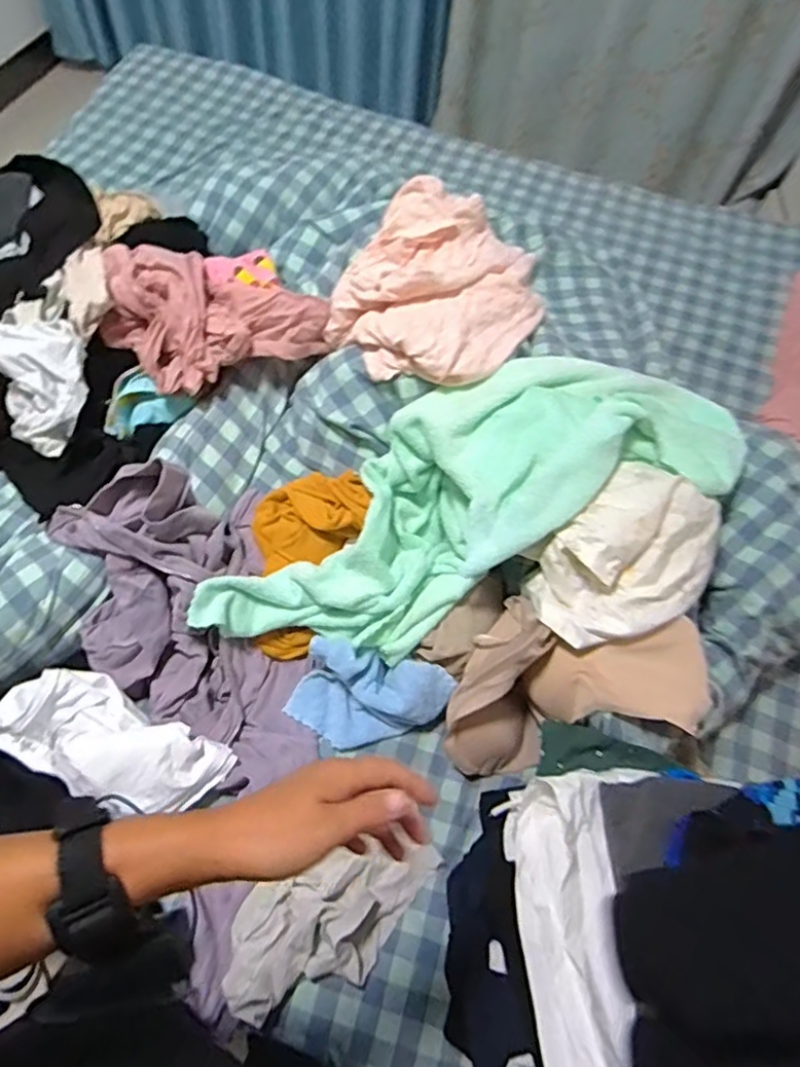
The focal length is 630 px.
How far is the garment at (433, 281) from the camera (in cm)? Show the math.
Edges: (483, 203), (369, 377)
Real span ≈ 30.6 cm
Apparent span = √((483 - 369)² + (377 - 203)²) = 208 px
Depth = focal length · real span / apparent span = 630 · 30.6 / 208 = 92.7 cm
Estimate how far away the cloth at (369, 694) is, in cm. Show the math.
Edges: (297, 683), (437, 721)
Real span ≈ 19.8 cm
Apparent span = √((437 - 297)² + (721 - 683)²) = 145 px
Depth = focal length · real span / apparent span = 630 · 19.8 / 145 = 86.0 cm
